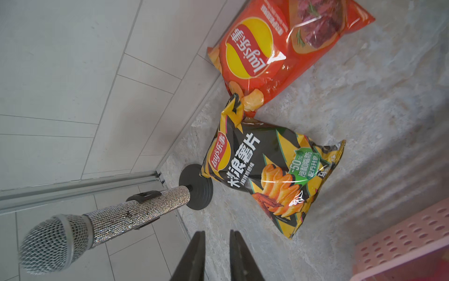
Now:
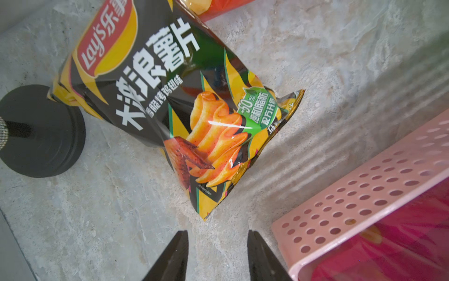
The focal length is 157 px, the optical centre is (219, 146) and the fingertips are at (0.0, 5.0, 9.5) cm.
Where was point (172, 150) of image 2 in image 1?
[256, 199]
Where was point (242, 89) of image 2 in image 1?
[293, 151]
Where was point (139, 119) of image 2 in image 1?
[237, 183]
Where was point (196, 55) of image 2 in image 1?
[259, 146]
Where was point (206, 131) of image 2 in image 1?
[271, 187]
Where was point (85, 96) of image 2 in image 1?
[214, 177]
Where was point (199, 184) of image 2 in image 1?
[276, 216]
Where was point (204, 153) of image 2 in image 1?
[274, 199]
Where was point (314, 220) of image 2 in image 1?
[387, 246]
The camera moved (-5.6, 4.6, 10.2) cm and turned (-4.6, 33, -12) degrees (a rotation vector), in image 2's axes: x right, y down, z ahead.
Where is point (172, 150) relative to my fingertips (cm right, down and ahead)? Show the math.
Match in image 1: (256, 199)
Lens distortion: small, but non-square pixels can throw off triangulation
Depth: about 12.4 cm
Right of the camera = (x - centre x) * depth / focal length = (172 - 219) * 12.4 / 157 = -3.7 cm
Down from the camera = (y - centre y) * depth / focal length = (150 - 146) * 12.4 / 157 = 0.3 cm
Offset = (right, down, depth) - fingertips = (-3.7, 0.3, 12.4) - (0.0, 5.0, 9.5) = (-3.7, -4.7, 2.9) cm
Would the fingertips close on that exact spot? no
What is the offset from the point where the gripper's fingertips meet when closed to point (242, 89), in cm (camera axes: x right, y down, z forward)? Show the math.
Match in image 1: (293, 151)
Lens distortion: small
With the camera's turn undone = (293, 151) rotated by (4.6, -33, 12) degrees = (197, 143)
Shift in y = 143 - 89 = 54 px
Pixels from centre = 143 - 146 = -3 px
Depth = (focal length * move down - pixels from centre * move ahead) / shift = (157 * 4.6 - (-3) * 10.2) / 54 = (722.2 - (-30.6)) / 54 = 752.8 / 54 = 13.9 cm
Right of the camera: about 2.1 cm
Down from the camera: about -4.7 cm
Offset = (right, down, depth) - fingertips = (2.1, -4.7, 13.9) - (0.0, 5.0, 9.5) = (2.1, -9.7, 4.4) cm
Would the fingertips close on that exact spot? no
